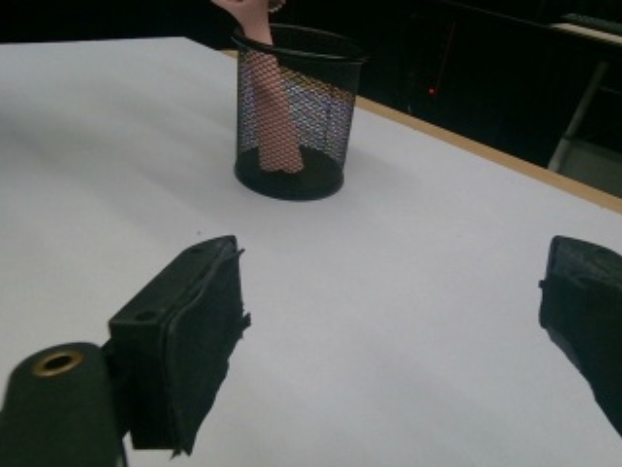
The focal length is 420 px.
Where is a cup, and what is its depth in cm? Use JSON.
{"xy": [298, 117], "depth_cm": 26.7}
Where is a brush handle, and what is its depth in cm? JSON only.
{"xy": [269, 107], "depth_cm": 26.5}
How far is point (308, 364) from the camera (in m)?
0.185
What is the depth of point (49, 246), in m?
0.217
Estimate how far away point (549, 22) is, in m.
1.378
